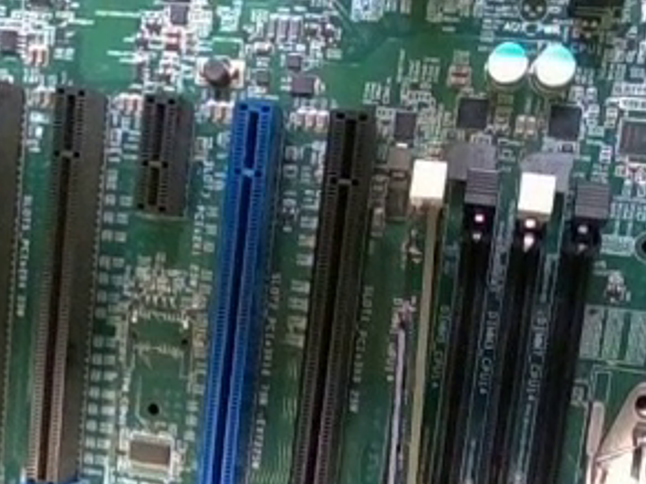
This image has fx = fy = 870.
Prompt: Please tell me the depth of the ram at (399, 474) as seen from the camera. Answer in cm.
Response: roughly 18.4 centimetres

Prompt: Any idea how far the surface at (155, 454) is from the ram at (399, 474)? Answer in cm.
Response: roughly 5.7 centimetres

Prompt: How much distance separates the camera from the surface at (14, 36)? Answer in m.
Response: roughly 0.203 metres

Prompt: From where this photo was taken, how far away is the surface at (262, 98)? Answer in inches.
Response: roughly 7.5 inches

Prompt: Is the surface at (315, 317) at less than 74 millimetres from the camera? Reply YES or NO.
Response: NO

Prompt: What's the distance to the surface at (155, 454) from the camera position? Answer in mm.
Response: roughly 197 millimetres

